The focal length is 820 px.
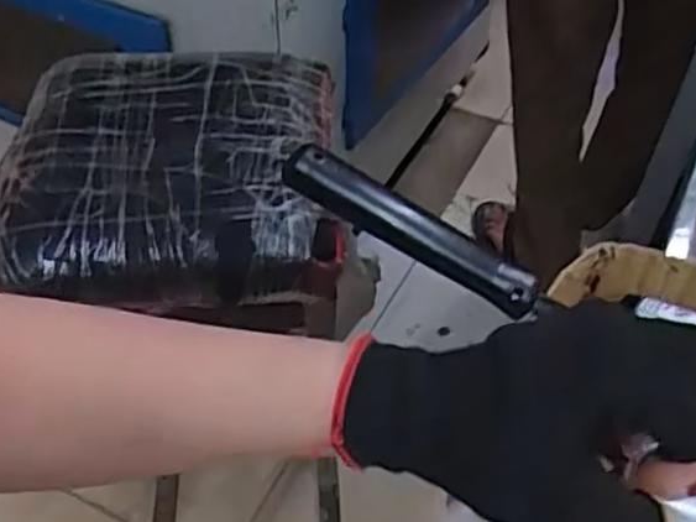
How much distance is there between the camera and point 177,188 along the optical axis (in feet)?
2.303

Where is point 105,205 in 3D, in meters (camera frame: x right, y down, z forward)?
(-0.201, -0.046, 0.681)

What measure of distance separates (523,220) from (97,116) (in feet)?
3.378

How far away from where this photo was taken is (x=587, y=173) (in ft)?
5.111

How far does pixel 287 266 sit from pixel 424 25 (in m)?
0.834

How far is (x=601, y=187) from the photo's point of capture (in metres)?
1.569

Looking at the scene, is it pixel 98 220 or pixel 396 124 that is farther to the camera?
pixel 396 124

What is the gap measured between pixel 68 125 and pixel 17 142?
0.152 ft

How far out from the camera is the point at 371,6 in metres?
1.239

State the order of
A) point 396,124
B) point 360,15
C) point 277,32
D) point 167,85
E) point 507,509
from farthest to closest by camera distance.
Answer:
point 396,124
point 360,15
point 277,32
point 167,85
point 507,509

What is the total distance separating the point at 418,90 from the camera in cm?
141.4

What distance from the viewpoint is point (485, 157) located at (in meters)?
1.852

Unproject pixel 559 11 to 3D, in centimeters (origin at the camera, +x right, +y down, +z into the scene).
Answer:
(30.5, -36.0, 119.0)

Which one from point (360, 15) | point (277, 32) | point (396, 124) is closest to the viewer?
point (277, 32)

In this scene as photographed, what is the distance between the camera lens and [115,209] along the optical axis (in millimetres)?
678

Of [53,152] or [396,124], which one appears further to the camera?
[396,124]

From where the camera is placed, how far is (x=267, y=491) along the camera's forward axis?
123.7cm

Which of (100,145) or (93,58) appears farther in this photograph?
(93,58)

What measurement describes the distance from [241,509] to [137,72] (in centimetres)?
70.6

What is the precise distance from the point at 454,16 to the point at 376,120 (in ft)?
0.877

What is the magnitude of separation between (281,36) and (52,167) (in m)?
0.428

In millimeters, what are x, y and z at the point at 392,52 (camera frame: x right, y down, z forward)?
(72, -338, 1336)

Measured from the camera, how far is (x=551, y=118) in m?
1.375
